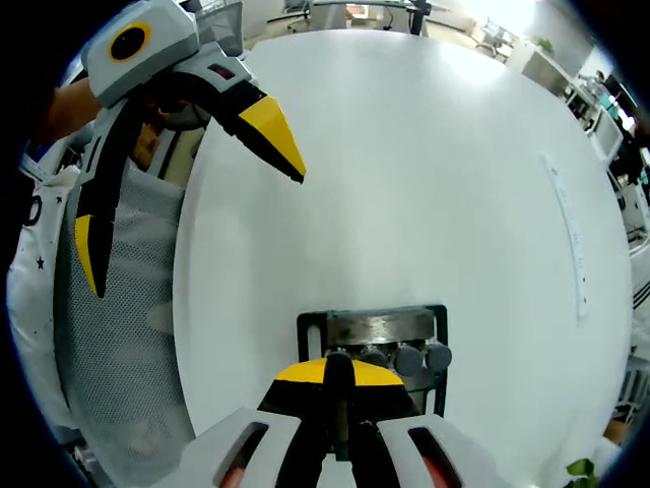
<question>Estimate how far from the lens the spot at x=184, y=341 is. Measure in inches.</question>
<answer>7.4 inches.</answer>
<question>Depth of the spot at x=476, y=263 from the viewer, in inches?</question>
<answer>7.4 inches.</answer>
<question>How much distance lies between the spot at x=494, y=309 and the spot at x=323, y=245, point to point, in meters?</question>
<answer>0.192 meters.</answer>
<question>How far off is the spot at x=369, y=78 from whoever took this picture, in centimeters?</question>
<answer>25.3 centimeters.</answer>
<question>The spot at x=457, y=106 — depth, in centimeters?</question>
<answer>23.8 centimeters.</answer>
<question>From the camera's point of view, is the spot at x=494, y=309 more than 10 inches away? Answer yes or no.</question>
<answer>No.</answer>
